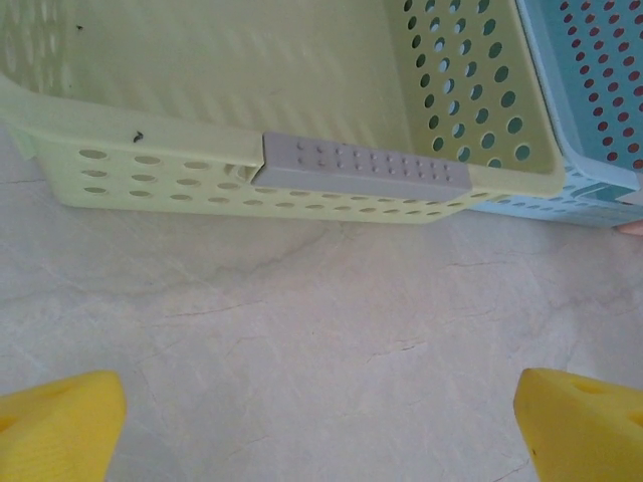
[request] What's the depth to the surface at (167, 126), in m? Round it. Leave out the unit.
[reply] 0.10
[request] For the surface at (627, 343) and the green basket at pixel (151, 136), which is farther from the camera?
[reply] surface at (627, 343)
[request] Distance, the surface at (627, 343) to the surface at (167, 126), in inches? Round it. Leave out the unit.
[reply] 14
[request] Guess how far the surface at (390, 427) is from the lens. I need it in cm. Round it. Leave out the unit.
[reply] 19
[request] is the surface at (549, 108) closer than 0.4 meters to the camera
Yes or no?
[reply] Yes
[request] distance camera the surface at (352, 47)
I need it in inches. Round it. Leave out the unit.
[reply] 10
